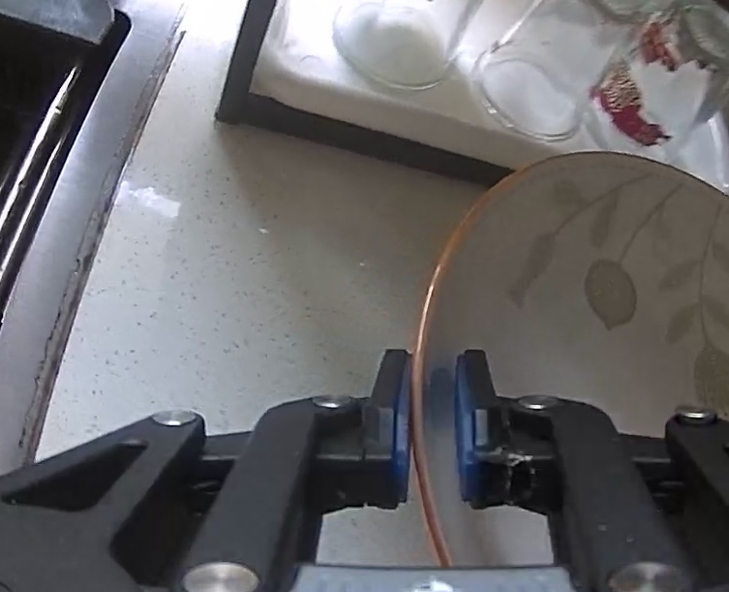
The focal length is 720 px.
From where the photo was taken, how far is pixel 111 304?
0.25 meters

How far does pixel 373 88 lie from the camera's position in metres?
0.31

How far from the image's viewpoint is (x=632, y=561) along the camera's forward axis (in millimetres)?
64

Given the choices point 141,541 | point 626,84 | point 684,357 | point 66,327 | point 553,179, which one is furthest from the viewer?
point 626,84

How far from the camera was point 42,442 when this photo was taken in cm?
22.7

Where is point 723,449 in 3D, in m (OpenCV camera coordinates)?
(0.048, 0.022, 0.089)

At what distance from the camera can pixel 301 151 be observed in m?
0.30

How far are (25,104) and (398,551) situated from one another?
0.27m

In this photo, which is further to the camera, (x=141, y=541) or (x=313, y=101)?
(x=313, y=101)

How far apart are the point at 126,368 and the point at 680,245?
0.19 m

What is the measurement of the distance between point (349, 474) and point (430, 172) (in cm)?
23.7

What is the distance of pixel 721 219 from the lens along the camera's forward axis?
0.21 meters

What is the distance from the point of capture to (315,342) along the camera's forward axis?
0.899 feet

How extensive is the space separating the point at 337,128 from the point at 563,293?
14.4 cm

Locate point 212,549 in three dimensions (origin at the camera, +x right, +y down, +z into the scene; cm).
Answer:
(-1.6, 2.6, 7.0)

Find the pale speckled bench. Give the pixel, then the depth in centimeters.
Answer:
(254,269), 27.8 centimeters

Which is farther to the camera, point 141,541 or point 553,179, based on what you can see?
point 553,179

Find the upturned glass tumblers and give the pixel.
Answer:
(408, 17)

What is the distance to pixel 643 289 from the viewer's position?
208 millimetres
